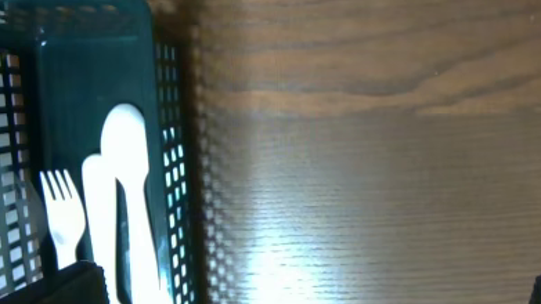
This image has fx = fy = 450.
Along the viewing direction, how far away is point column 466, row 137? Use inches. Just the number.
11.3
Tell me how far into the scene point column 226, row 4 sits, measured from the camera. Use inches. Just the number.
11.7
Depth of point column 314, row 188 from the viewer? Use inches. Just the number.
12.1
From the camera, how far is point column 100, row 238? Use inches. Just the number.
12.7
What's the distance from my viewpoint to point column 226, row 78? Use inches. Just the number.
12.0
